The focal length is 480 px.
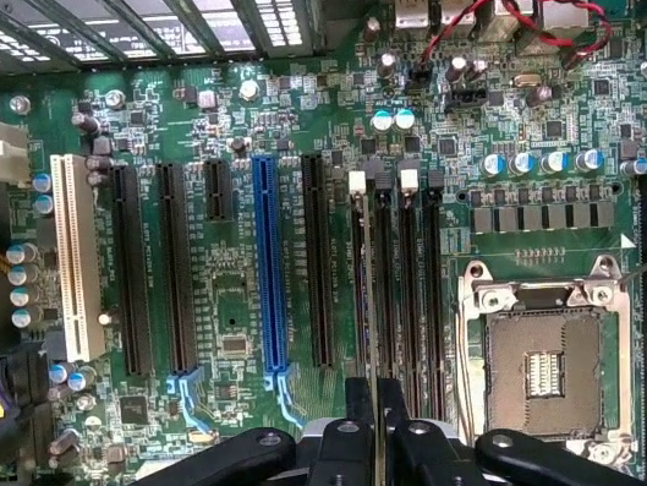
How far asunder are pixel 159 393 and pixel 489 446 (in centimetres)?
15.9

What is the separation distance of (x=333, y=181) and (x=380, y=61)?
5.2cm

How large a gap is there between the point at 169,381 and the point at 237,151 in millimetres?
101

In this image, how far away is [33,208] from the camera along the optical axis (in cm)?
21.3

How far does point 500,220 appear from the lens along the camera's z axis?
0.655 ft

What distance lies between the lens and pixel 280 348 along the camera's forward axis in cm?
20.1

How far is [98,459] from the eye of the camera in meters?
0.216

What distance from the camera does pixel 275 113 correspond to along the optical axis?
20.9 cm

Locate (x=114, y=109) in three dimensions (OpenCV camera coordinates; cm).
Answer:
(-9.0, -5.8, 21.1)

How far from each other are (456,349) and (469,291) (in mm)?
26

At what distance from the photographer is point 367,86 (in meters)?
0.207

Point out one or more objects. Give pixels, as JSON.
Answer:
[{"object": "ram", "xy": [373, 355]}]

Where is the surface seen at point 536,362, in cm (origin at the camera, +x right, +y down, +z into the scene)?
(9.3, 5.2, 20.6)

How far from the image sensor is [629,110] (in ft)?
0.663

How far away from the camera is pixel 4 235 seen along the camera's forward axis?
0.213m
